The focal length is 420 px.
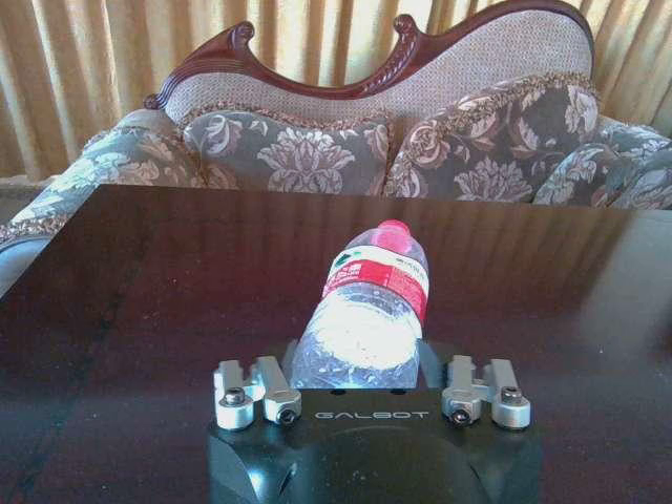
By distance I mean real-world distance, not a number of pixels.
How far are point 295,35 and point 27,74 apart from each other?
3.913 ft

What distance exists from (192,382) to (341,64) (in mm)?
2029

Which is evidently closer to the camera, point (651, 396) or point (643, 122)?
point (651, 396)

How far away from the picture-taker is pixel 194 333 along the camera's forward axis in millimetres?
274

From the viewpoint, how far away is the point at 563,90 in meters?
1.39

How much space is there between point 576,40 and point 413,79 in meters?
0.63

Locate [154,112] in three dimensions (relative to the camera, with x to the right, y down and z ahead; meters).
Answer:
(-0.628, -0.492, 1.409)

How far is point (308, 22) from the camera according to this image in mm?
1871

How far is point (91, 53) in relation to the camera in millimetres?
1834

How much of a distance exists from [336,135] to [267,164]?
0.26 m

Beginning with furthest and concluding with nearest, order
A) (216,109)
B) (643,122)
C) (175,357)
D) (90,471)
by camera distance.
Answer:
(643,122), (216,109), (175,357), (90,471)

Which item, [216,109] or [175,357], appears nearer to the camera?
[175,357]

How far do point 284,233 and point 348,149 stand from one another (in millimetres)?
1056

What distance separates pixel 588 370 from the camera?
0.28 metres

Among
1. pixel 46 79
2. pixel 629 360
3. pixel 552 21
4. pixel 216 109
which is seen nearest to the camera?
pixel 629 360

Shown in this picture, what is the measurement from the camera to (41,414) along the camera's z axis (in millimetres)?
215

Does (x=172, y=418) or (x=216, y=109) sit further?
(x=216, y=109)

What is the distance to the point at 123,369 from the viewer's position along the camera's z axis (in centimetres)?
24.4

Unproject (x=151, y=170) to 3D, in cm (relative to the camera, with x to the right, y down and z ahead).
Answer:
(-48.7, -22.4, 107.6)

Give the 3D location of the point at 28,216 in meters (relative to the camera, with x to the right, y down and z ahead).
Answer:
(-0.587, -0.075, 0.777)

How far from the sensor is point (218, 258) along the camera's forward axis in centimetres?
34.8

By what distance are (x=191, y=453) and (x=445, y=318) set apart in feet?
0.64

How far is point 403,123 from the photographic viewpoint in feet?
5.00
